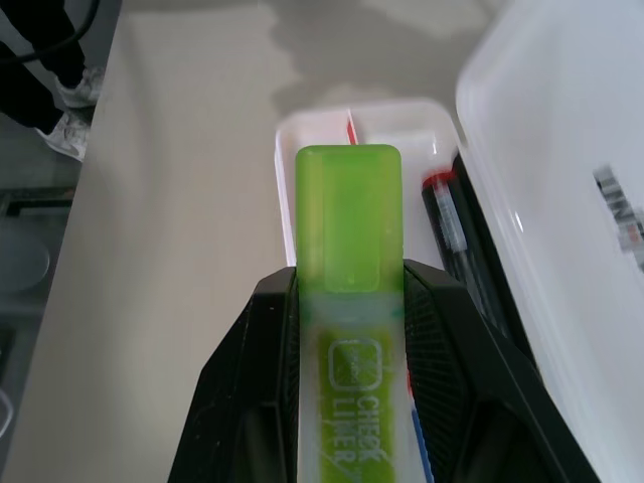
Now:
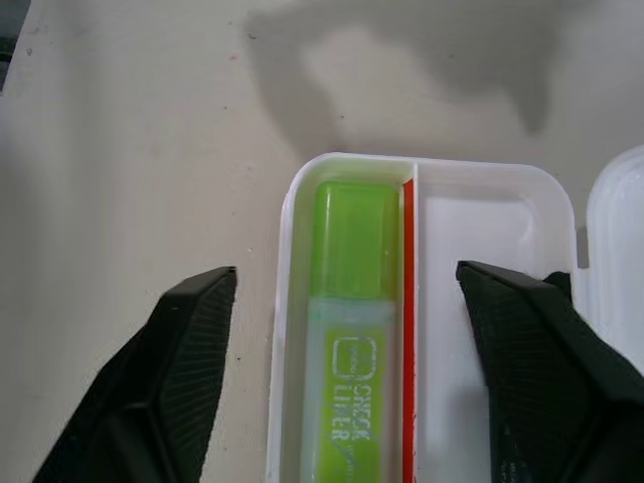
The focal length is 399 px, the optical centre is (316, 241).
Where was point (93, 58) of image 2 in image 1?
[135, 110]
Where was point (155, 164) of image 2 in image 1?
[182, 161]
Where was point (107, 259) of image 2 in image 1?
[157, 220]
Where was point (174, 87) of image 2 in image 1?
[188, 117]
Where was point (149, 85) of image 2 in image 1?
[172, 119]
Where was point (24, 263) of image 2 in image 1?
[102, 232]
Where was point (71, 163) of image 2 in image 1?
[128, 168]
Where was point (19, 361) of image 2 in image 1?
[104, 295]
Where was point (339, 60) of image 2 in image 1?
[292, 86]
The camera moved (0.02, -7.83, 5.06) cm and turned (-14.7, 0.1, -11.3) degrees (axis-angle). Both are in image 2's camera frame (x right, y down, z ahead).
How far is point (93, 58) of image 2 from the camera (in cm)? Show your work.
Match in image 1: (135, 110)
Lens distortion: small
With the camera's turn undone = (135, 110) rotated by (14.7, -0.1, 11.3) degrees = (152, -57)
Shift in y = -57 - 58 = -115 px
Pixels from centre = -57 - 241 = -298 px
Depth = (focal length * move down - pixels from centre * move ahead) / shift = (399 * (-7.83) - (-298) * 5.06) / (-115) = (-3124.17 - (-1507.88)) / (-115) = -1616.29 / (-115) = 14.1 cm
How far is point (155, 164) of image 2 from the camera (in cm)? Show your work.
Match in image 1: (182, 161)
Lens distortion: small
With the camera's turn undone = (182, 161) rotated by (14.7, -0.1, 11.3) degrees = (199, 18)
Shift in y = 18 - 164 = -146 px
Pixels from centre = 18 - 241 = -223 px
Depth = (focal length * move down - pixels from centre * move ahead) / shift = (399 * (-7.83) - (-223) * 5.06) / (-146) = (-3124.17 - (-1128.38)) / (-146) = -1995.79 / (-146) = 13.7 cm
